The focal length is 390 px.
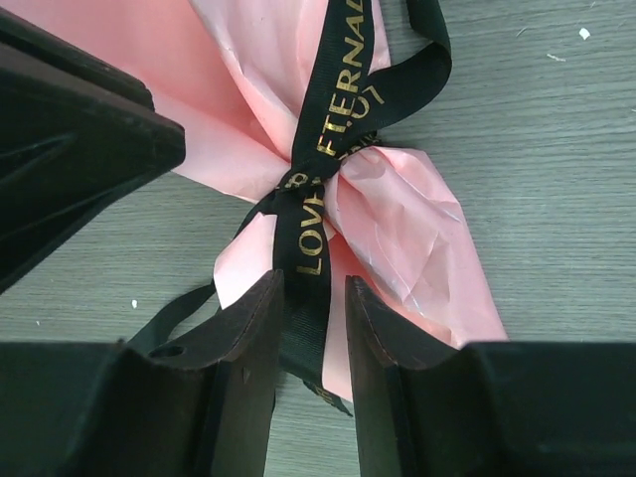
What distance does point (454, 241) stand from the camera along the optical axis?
0.483 ft

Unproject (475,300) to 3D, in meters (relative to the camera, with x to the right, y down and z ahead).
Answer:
(0.059, 0.024, 0.147)

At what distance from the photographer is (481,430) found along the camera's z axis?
34mm

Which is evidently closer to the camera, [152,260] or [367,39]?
[367,39]

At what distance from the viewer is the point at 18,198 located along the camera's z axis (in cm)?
9.0

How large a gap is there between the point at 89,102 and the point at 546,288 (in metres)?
0.20

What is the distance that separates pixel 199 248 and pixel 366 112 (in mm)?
129

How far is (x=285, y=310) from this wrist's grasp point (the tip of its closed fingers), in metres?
0.01

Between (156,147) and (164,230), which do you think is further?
(164,230)

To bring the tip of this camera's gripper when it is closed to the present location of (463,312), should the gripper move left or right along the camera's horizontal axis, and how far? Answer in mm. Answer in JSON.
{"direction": "right", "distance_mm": 56}

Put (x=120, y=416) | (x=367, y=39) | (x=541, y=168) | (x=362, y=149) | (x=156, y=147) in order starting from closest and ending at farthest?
(x=120, y=416)
(x=156, y=147)
(x=367, y=39)
(x=362, y=149)
(x=541, y=168)

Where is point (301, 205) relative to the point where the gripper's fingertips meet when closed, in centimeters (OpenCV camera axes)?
(-0.4, -3.1, 0.3)

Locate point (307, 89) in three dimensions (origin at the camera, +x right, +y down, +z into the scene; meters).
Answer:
(-0.004, -0.054, 0.143)

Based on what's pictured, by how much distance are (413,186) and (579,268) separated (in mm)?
102

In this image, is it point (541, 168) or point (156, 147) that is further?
point (541, 168)

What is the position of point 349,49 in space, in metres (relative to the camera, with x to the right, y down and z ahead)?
(0.011, -0.068, 0.140)

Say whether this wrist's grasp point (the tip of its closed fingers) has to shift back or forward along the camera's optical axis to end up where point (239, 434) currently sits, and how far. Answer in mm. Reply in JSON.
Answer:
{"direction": "back", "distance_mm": 78}

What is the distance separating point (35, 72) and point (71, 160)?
22 millimetres

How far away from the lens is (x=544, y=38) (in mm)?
171

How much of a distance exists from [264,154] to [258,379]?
0.10m

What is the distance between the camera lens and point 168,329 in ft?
0.80

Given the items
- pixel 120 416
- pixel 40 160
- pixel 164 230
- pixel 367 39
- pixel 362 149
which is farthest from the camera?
pixel 164 230

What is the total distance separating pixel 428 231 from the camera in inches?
5.82

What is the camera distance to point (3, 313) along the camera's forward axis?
0.27 meters

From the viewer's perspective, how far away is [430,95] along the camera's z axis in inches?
6.79

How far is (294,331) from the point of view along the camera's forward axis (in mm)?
147

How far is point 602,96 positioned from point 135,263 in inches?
10.28
